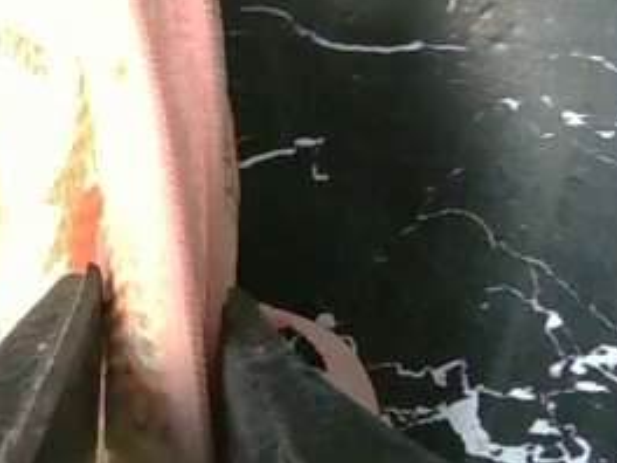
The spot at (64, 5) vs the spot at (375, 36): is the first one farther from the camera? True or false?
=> false
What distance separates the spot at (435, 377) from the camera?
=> 0.241 m
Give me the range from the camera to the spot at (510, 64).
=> 0.227 m
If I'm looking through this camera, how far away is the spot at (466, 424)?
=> 0.240 m
